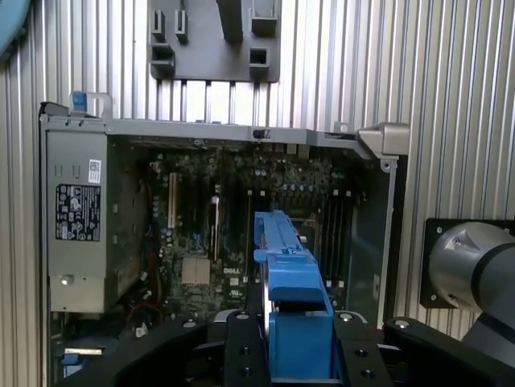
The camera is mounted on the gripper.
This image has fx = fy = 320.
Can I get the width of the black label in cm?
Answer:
Roughly 5.0 cm
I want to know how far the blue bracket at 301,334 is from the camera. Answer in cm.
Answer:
Roughly 10.7 cm
